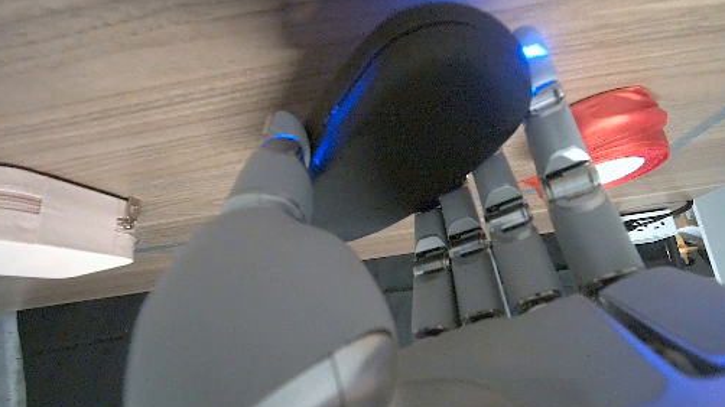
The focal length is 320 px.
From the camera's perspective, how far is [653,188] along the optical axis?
49.8cm

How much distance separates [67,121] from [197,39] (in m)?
0.114

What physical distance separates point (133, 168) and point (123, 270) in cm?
36.4

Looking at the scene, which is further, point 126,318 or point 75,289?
point 126,318

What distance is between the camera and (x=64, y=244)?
0.268m

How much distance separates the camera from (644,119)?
21.6cm

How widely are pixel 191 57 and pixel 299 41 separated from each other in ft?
0.185

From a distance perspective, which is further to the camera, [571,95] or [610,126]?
[571,95]

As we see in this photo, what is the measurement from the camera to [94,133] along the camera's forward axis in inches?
9.35

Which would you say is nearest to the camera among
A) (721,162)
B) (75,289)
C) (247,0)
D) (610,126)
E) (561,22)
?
(247,0)

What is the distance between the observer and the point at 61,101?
21.0cm

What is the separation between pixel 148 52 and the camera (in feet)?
0.596

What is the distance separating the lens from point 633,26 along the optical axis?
0.185m

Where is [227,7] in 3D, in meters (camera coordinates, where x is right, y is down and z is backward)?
(-0.059, -0.080, -0.162)

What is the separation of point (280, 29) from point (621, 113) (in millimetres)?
230

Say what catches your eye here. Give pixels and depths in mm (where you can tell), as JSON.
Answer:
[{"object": "red tape", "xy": [624, 124], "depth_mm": 216}, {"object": "jewelry box", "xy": [29, 230], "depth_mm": 252}, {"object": "glasses case", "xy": [419, 107]}]

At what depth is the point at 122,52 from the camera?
18.1 centimetres

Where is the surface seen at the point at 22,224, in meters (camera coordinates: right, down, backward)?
(-0.231, 0.015, -0.249)
